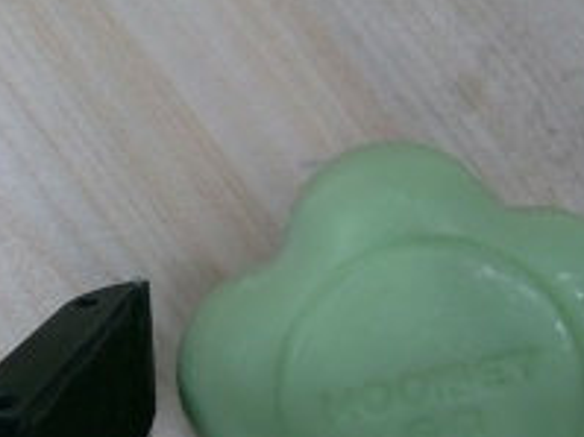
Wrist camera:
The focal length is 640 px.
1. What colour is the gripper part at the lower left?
It is black.
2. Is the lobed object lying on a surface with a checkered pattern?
No, the surface it lies on has a streaky wood-grain pattern, not a checkered one.
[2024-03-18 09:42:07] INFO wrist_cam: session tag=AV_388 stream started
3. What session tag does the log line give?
AV_388
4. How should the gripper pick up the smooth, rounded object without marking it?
Grip it gently by its sides with light, even pressure, since a smooth surface can slip or get dented.
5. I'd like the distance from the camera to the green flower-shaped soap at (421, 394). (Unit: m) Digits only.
0.075
